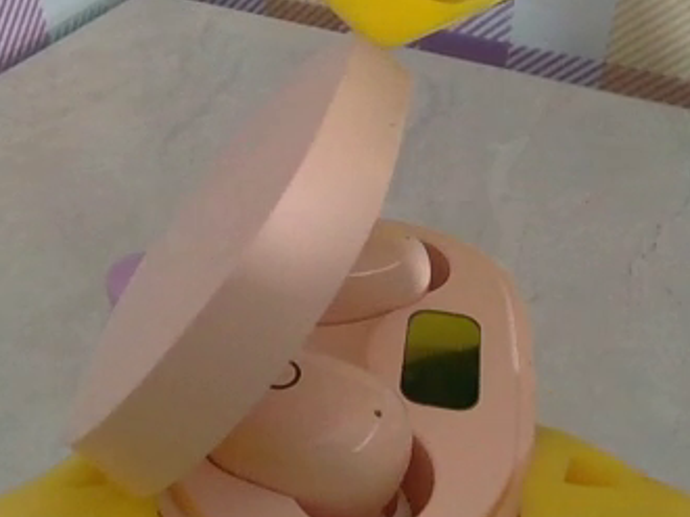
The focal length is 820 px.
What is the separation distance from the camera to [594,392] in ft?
1.40

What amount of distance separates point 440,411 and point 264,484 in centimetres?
1.9

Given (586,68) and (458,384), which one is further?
(586,68)

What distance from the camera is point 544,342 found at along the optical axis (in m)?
0.45

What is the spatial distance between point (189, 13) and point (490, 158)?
35.7 cm

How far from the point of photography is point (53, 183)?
561 mm

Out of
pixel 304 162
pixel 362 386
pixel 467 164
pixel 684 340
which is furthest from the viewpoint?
pixel 467 164

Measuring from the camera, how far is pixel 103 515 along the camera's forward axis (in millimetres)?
73

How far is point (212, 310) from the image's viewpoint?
0.199 feet

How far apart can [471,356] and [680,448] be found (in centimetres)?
35.1

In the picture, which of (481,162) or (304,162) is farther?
(481,162)

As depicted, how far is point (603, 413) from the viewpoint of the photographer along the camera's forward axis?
417 millimetres

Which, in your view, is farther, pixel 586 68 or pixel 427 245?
pixel 586 68

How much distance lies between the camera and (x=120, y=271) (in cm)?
45.3

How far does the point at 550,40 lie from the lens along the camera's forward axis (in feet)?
2.42

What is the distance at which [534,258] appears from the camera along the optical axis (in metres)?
0.50

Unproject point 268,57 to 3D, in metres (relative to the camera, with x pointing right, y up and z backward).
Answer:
(-0.067, 0.176, -0.705)

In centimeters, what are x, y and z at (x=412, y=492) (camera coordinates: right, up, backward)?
(0.7, -2.3, -8.2)

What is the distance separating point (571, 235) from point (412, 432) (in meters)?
0.46

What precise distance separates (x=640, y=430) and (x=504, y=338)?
1.136 feet

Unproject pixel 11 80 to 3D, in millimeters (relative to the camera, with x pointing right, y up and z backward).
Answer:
(-278, 148, -669)

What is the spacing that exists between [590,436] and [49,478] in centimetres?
36.4

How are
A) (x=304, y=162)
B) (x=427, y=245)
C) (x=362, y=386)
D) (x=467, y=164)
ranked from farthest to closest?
(x=467, y=164) > (x=427, y=245) > (x=362, y=386) > (x=304, y=162)
